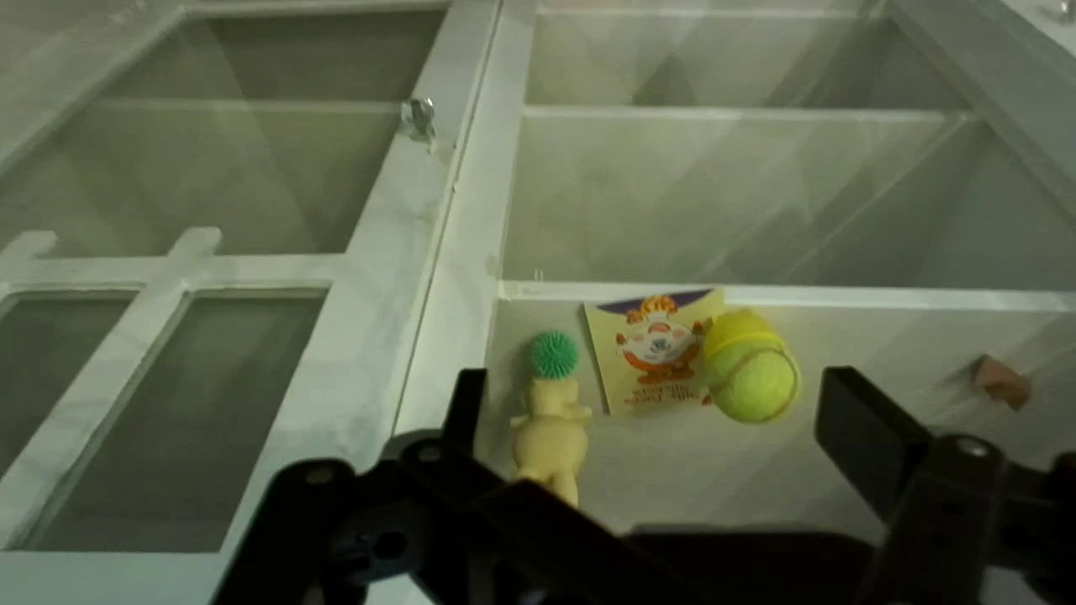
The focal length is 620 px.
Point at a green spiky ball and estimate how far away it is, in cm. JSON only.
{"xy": [553, 354], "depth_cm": 47.0}
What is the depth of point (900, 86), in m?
0.802
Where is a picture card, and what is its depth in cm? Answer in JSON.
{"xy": [646, 370], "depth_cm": 51.5}
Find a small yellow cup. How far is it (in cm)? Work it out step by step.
Position in the image: (741, 330)
Edge pixels: (722, 314), (769, 421)
Size in pixels = √((769 − 722)² + (421 − 314)²) = 117 px
True size ≈ 8.4 cm
Depth = focal length × true size ÷ size in pixels = 620 × 8.4 ÷ 117 = 44.5 cm
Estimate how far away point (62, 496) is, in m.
0.319
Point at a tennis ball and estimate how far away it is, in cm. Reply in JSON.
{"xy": [754, 383], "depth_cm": 41.3}
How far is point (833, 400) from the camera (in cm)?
15.2
